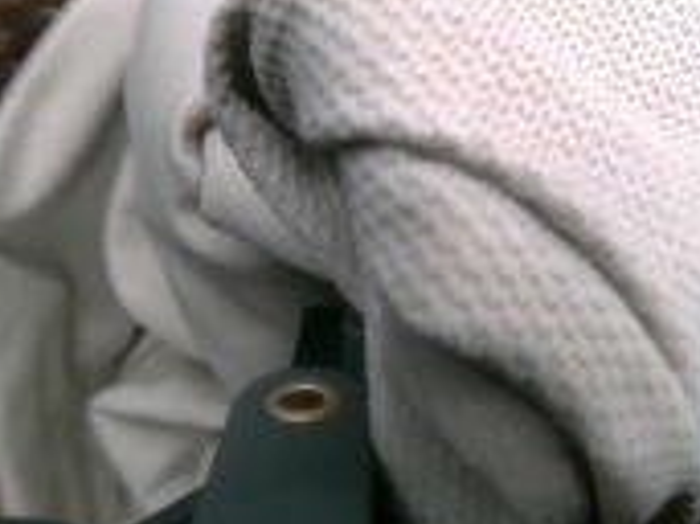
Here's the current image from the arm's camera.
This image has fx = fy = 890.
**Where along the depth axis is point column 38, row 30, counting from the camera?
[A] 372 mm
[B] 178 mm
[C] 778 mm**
B

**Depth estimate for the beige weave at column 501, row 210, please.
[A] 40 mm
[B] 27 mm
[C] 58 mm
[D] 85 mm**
C

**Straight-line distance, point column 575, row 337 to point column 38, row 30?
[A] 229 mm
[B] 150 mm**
B

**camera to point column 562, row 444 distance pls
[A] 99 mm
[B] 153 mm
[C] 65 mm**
C

